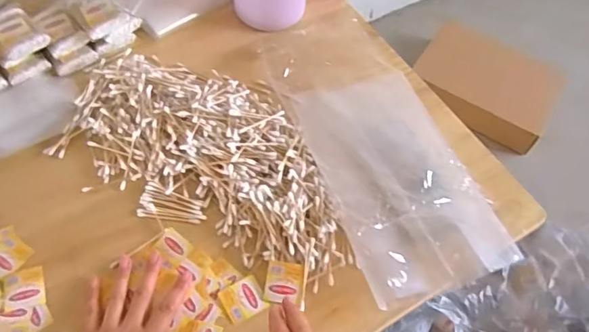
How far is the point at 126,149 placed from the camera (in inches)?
23.69

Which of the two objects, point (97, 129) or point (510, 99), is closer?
point (97, 129)

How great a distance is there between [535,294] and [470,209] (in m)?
0.507

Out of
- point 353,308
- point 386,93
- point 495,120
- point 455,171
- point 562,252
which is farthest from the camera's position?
point 495,120

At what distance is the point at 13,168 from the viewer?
591mm

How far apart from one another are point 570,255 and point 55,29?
989mm

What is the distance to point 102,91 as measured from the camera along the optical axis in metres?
0.634

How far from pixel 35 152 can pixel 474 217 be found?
518 mm

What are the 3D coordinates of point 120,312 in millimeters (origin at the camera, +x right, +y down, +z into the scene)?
(-173, 145, 502)

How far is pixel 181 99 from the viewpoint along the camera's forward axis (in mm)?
622

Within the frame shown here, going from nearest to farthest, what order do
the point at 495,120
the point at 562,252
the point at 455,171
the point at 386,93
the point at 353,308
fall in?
1. the point at 353,308
2. the point at 455,171
3. the point at 386,93
4. the point at 562,252
5. the point at 495,120

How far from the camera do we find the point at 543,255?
1.008 m

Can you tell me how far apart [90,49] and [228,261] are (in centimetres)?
35.1

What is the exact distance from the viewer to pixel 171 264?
54.3cm

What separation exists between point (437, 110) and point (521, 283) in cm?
51.3

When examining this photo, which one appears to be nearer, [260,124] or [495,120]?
[260,124]

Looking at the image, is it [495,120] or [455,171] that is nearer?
[455,171]

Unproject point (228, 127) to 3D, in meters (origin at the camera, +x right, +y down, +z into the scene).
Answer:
(-0.078, -0.046, 0.596)

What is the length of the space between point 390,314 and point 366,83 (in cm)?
30.9

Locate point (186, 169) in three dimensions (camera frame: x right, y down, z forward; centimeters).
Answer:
(-12.5, 0.4, 58.8)

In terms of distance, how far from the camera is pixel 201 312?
1.722 feet

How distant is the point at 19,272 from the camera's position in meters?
0.535

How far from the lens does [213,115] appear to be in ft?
1.992
